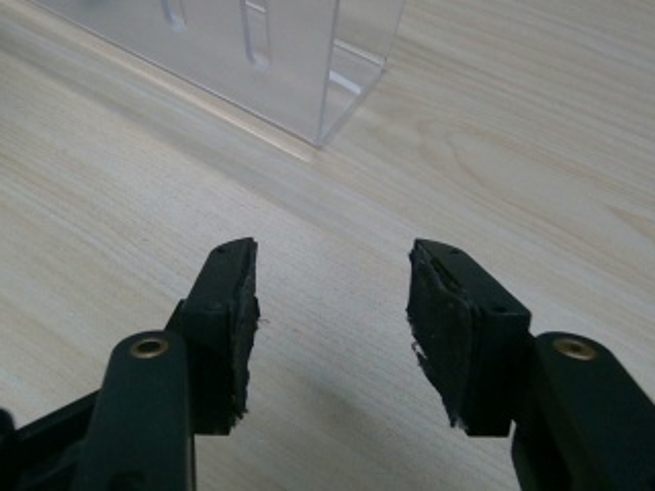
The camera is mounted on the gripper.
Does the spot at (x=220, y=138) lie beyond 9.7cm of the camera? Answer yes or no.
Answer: yes
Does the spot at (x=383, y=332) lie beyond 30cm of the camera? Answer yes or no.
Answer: no
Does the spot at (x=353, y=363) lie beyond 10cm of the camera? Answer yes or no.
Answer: yes
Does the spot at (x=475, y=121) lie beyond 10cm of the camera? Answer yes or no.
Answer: yes
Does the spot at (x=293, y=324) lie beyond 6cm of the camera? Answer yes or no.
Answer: yes
